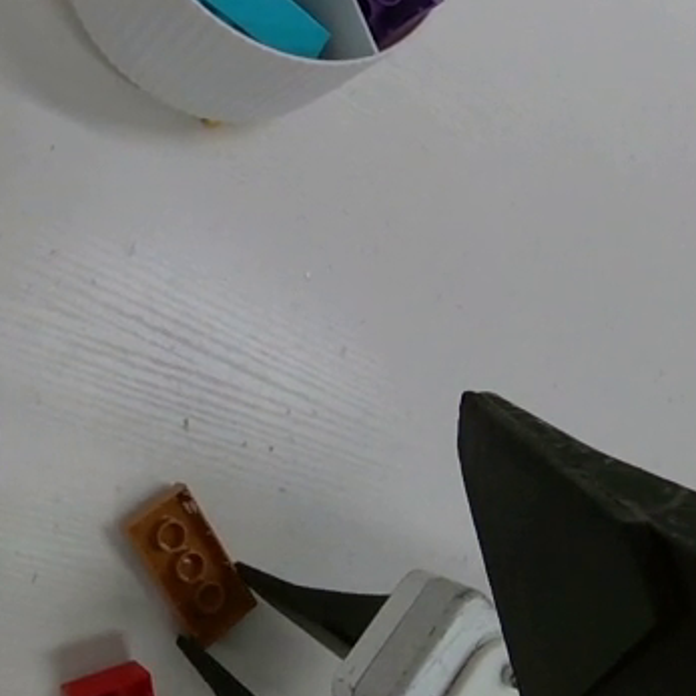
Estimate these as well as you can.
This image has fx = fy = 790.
Compared with the brown-orange lego brick at [189, 564], the jaws are further to the right in the image.
In image terms, the vertical direction the white divided dish at [167, 43] must move to reach the brown-orange lego brick at [189, 564] is down.
Sideways direction for the white divided dish at [167, 43] to reach alignment with the gripper, in image terms: right.
